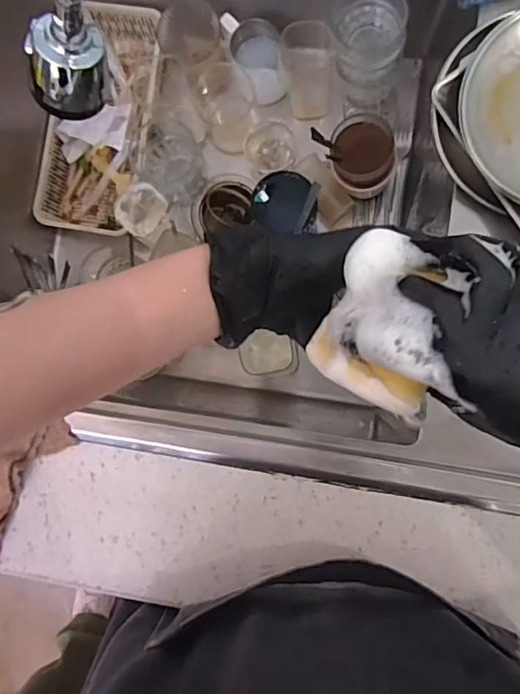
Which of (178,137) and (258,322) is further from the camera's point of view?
(178,137)

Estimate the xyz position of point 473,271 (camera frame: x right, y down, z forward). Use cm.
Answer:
(9.5, -3.3, 23.4)

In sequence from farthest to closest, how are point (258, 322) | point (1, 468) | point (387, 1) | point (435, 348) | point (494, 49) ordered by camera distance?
point (387, 1)
point (1, 468)
point (494, 49)
point (258, 322)
point (435, 348)

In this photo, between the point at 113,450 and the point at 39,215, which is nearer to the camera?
the point at 113,450

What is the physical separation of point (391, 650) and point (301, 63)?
0.718m

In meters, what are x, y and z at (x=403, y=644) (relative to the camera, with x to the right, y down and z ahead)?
(0.086, 0.178, 0.324)

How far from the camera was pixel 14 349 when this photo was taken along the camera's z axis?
0.236m

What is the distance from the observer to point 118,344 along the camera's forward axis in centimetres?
26.1

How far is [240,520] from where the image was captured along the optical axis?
444 mm

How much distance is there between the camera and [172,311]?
10.81 inches

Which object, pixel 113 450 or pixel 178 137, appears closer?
pixel 113 450

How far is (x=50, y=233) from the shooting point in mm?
755

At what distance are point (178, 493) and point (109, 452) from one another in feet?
0.221

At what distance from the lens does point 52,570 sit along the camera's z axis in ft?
1.507

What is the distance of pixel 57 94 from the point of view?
37.9 cm

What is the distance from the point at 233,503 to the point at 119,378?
0.693ft

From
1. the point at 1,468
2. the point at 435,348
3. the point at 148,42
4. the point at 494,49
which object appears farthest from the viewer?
the point at 148,42

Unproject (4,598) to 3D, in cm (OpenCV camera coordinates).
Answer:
(-58.1, 57.4, 127.3)

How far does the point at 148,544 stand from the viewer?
45.1cm

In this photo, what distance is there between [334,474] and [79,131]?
0.563m

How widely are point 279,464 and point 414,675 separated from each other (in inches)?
7.21

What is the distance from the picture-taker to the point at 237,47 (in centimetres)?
67.3

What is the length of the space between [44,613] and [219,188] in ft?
3.492
